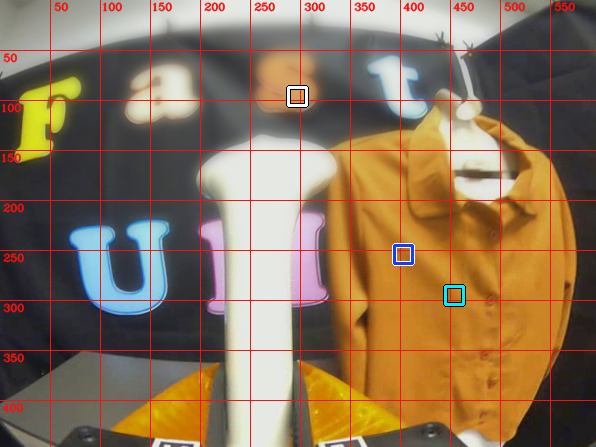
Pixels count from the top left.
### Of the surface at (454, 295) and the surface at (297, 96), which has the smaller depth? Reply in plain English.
Of the surface at (454, 295) and the surface at (297, 96), nearest the camera position is the surface at (454, 295).

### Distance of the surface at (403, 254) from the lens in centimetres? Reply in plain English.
The distance from the camera to the surface at (403, 254) comes out to 36.1 centimeters.

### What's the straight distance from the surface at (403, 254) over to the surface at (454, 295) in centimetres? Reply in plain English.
The estimated distance from the surface at (454, 295) to the surface at (403, 254) is 10.1 centimeters.

